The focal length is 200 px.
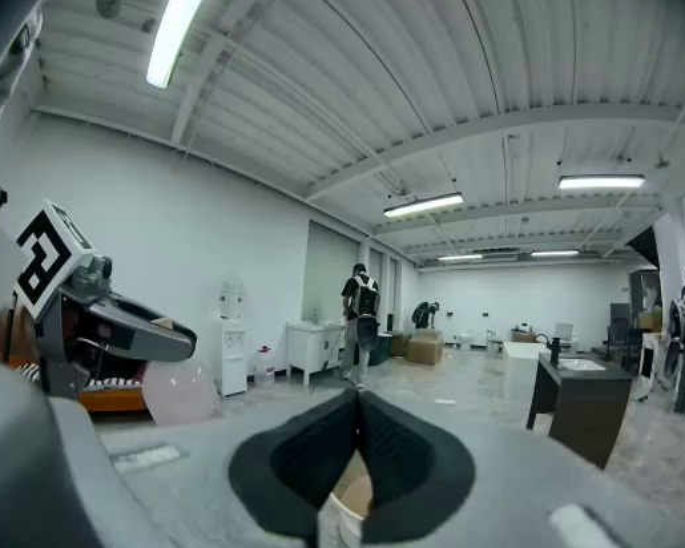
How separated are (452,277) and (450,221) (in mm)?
2819

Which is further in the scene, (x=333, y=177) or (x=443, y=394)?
(x=333, y=177)

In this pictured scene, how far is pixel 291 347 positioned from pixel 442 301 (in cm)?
481.3

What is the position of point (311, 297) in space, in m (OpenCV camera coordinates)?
(-0.537, 0.403, 3.485)

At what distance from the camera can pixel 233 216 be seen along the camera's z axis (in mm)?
2486

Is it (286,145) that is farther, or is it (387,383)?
(387,383)

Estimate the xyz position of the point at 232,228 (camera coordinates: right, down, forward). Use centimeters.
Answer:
(-144.0, -61.2, 246.2)

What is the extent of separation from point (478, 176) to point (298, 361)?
12.055ft

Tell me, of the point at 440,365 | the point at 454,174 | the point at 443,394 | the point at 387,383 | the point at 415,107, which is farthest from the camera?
the point at 440,365

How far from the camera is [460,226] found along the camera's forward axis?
4.05 meters

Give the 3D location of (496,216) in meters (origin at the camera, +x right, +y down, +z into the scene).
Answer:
(2.635, -1.050, 2.890)

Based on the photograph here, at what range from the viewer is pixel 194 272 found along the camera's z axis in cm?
209.4

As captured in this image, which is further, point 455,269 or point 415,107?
point 455,269

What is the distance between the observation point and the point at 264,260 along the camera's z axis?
2779 millimetres

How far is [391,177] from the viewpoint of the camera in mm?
2750

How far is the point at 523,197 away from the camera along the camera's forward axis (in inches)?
98.73

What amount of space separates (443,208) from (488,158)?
1.45 metres

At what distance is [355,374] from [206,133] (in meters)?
3.79

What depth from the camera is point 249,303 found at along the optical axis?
2.56 metres

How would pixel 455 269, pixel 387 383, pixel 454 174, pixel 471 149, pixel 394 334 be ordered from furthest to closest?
pixel 455 269 > pixel 394 334 > pixel 387 383 > pixel 454 174 > pixel 471 149

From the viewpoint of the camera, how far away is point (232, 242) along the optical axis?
8.053 ft

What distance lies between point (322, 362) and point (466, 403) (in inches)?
80.19

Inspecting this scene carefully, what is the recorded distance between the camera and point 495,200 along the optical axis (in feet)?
9.20
